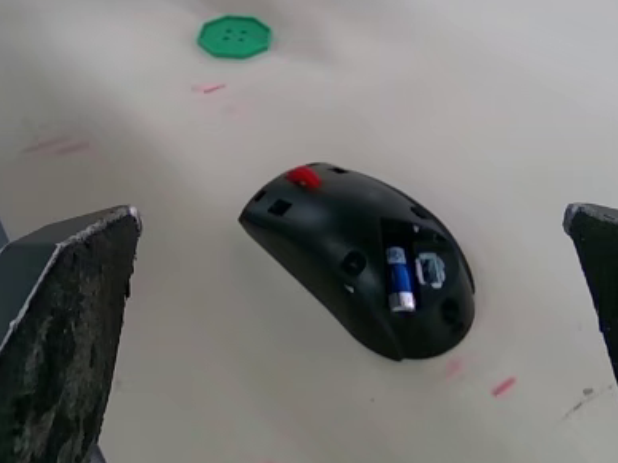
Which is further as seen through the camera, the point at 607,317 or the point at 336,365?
the point at 336,365

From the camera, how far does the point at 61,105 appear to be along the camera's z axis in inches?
13.37

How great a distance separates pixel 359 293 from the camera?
225 millimetres

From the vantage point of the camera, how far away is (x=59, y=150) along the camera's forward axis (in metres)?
0.317

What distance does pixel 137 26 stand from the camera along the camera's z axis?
39.7 centimetres

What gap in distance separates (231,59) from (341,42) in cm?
7.5

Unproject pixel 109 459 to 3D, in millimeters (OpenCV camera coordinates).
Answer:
(-70, 79, 218)

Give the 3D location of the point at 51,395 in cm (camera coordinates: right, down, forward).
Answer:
(-2.8, 1.8, 6.8)

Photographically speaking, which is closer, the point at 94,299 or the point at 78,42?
the point at 94,299

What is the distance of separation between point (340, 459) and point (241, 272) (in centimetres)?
9.0

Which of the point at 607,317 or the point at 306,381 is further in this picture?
the point at 306,381

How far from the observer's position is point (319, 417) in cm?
23.3

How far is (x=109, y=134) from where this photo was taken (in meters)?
0.327

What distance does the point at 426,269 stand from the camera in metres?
0.231

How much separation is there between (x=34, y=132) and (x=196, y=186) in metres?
0.099

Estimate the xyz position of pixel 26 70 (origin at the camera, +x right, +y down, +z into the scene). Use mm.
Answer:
(-171, -97, 360)

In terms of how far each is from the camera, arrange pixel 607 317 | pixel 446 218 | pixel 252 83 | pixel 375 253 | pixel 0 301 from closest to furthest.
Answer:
pixel 0 301 < pixel 607 317 < pixel 375 253 < pixel 446 218 < pixel 252 83

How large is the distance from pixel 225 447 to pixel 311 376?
42mm

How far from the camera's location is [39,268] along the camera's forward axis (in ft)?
0.223

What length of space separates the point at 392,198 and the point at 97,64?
0.218 meters

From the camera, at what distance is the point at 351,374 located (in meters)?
0.245

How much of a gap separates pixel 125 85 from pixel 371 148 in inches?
5.91

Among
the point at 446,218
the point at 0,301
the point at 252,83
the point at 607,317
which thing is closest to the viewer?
the point at 0,301
